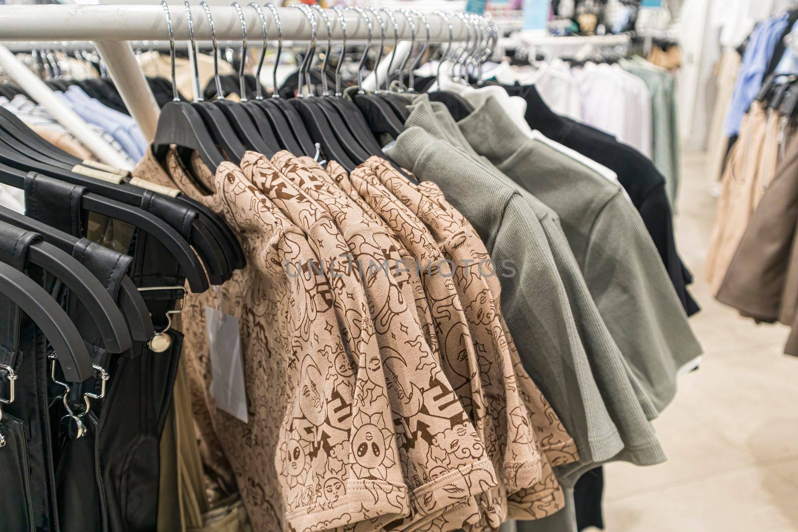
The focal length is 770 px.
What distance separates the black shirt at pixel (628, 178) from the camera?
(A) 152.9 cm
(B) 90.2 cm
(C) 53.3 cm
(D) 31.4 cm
(B) 90.2 cm

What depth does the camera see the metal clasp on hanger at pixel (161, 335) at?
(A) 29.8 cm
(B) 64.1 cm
(B) 64.1 cm

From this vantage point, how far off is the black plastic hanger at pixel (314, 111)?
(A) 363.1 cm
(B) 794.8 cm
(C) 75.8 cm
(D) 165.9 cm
(C) 75.8 cm

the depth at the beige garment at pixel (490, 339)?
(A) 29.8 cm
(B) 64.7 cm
(B) 64.7 cm

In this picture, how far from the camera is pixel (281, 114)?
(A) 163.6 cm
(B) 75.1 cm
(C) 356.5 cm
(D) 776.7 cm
(B) 75.1 cm

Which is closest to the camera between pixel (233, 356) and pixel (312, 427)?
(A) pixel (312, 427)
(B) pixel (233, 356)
(A) pixel (312, 427)

